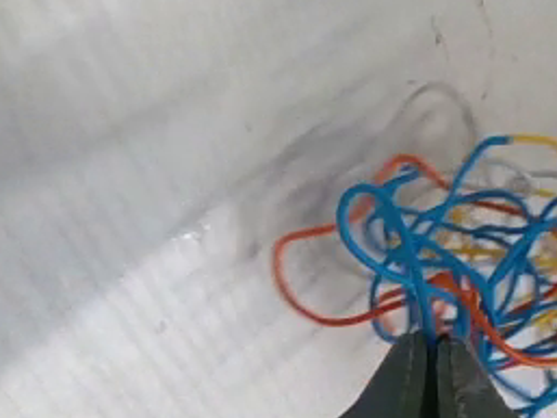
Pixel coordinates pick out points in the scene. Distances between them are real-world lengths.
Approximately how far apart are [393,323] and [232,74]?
101mm

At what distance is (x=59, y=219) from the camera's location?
0.559ft

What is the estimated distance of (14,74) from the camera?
0.505ft

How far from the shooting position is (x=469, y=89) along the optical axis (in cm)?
23.0

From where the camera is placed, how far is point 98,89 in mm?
164

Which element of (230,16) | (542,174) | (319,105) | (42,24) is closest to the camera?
(42,24)

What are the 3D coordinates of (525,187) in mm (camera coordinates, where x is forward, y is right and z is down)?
(265, 79, -7)

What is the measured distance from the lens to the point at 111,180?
17.4cm

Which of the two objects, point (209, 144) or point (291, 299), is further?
point (291, 299)

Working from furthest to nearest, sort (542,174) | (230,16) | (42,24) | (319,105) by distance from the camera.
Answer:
(542,174) → (319,105) → (230,16) → (42,24)

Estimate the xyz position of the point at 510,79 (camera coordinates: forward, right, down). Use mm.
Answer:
(239, 66, -38)

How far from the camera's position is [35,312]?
17.5 centimetres

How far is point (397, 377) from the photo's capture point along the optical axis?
117 mm

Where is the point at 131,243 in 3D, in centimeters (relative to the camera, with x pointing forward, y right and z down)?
(18.2, -2.9, 0.7)

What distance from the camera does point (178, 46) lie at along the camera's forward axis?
0.559 feet

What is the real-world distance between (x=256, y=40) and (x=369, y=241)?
0.067m

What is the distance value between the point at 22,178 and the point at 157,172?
2.7 cm

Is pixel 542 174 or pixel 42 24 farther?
pixel 542 174

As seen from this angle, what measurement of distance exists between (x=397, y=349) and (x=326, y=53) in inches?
3.30

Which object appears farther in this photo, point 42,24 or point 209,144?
point 209,144

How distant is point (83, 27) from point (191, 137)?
0.033 meters

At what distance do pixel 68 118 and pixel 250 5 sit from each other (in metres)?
0.042

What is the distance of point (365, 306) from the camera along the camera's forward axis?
0.240 meters
